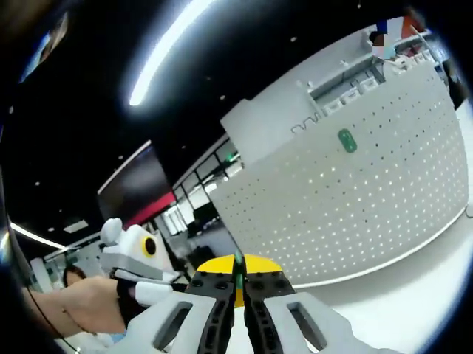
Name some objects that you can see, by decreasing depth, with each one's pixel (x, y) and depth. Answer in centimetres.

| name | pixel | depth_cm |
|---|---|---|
| black television screen | [140, 189] | 66.5 |
| green plastic part | [344, 135] | 22.5 |

